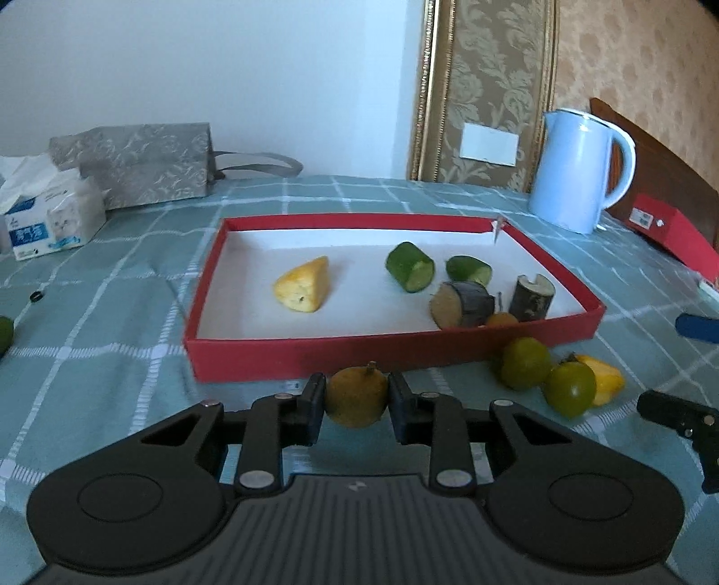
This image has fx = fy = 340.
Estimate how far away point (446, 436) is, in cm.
7.6
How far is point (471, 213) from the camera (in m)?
0.508
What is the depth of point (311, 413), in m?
0.103
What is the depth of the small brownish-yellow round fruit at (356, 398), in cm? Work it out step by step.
Real size ≈ 2.5 cm
Endpoints: (354, 367), (359, 428)
Size in pixels = √((359 − 354)² + (428 − 367)²) = 61 px
Depth = focal length × real size ÷ size in pixels = 340 × 2.5 ÷ 61 = 13.9 cm
